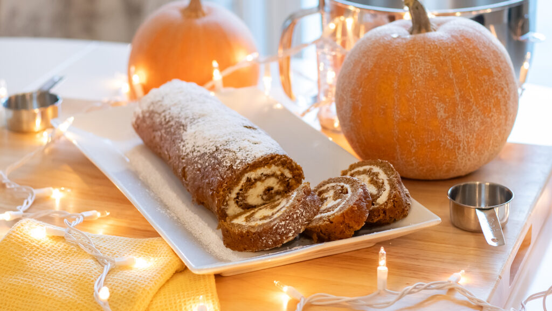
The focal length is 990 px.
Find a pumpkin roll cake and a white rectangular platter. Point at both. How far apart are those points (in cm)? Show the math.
Pumpkin roll cake: at (213, 149), depth ≈ 101.4 cm
White rectangular platter: at (194, 218), depth ≈ 100.3 cm
Offset in the image plane ≈ 7.2 cm
Depth offset = 101.4 - 100.3 = 1.1 cm
Total distance = √(offset in the image plane² + depth offset²) = √(7.2² + 1.1²) = 7.3 cm
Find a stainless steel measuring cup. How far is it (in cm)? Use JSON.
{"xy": [481, 208], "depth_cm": 94.8}
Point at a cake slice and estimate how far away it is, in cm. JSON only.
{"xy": [271, 221], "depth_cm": 91.0}
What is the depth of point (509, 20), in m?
1.110
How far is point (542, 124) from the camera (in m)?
1.253
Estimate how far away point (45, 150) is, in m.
1.178
